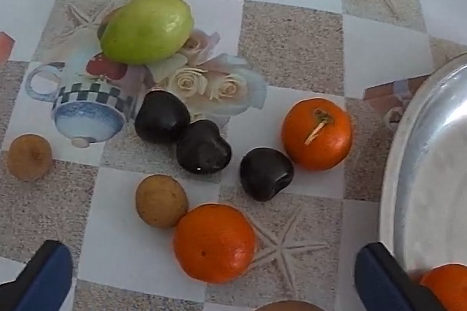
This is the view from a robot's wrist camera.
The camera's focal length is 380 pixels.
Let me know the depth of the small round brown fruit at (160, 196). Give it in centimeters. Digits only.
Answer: 17.3
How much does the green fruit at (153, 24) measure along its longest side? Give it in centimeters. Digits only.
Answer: 5.4
